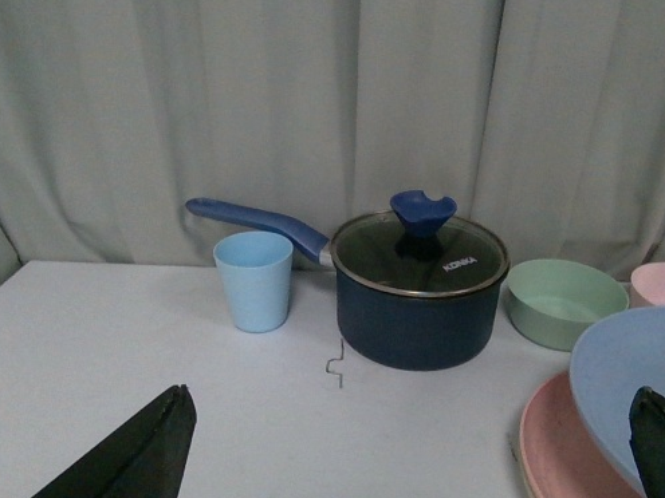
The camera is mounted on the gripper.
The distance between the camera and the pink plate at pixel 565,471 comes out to 14.6 inches.
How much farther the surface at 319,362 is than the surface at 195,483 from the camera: 4.9 inches.
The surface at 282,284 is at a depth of 20.9 inches.
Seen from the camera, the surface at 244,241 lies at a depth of 21.9 inches.
